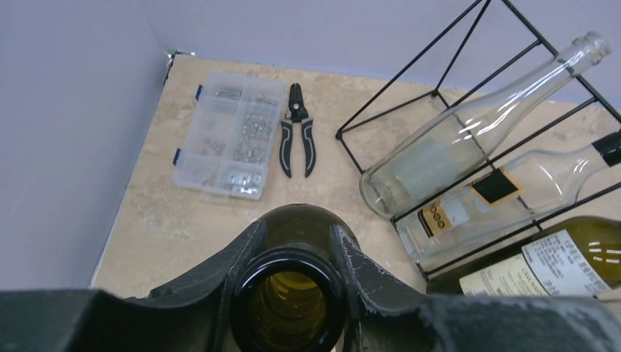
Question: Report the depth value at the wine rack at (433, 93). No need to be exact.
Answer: 56 centimeters

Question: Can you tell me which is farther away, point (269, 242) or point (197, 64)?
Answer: point (197, 64)

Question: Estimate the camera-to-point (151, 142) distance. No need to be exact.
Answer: 53 centimeters

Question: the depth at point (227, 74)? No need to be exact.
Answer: 53 centimeters

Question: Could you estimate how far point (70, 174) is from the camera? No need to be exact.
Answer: 43 centimeters

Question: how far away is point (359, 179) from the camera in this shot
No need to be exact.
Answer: 51 centimeters

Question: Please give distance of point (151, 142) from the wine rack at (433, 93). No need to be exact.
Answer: 50 centimeters

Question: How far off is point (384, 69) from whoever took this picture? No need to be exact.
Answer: 57 centimeters

